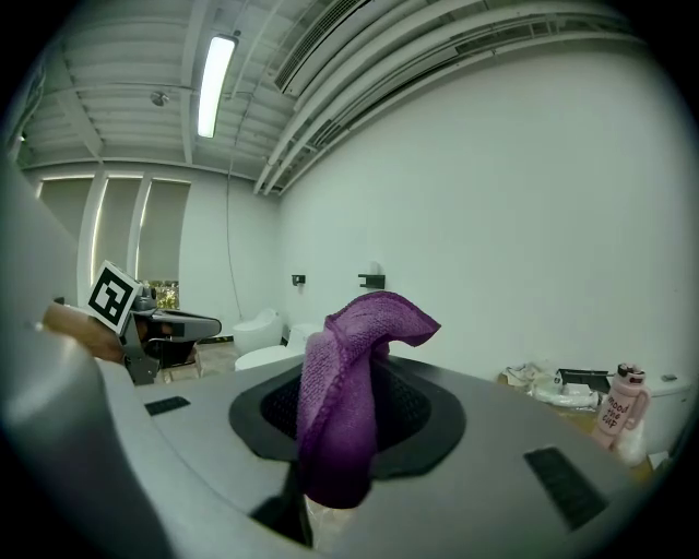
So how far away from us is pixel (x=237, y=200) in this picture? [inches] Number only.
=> 91.7
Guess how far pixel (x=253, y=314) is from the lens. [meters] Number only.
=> 2.529
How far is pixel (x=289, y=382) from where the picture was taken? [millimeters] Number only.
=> 67
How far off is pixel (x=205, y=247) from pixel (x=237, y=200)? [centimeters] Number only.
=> 93.7
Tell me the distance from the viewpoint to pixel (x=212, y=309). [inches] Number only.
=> 83.2
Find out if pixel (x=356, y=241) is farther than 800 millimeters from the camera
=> yes
